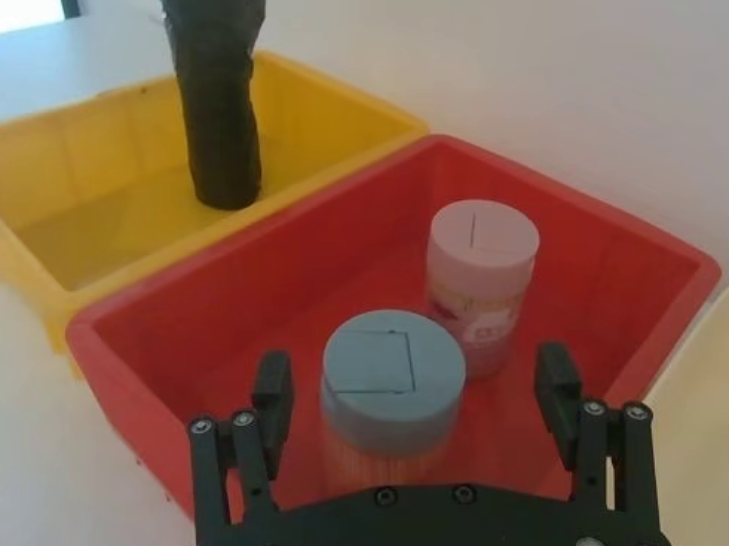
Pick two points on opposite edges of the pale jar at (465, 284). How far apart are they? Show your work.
True size: about 4.6 cm
Endpoints: (427, 275), (523, 299)
Size in pixels = sqrt((523 - 427)^2 + (299 - 275)^2) = 99 px
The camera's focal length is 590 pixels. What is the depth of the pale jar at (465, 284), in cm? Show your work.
Depth = focal length * true size / size in pixels = 590 * 4.6 / 99 = 27.4 cm
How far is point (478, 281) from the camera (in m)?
0.257
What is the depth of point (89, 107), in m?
0.375
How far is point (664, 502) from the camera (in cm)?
25.5
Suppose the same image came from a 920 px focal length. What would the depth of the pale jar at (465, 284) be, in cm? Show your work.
Depth = focal length * true size / size in pixels = 920 * 4.6 / 99 = 42.7 cm
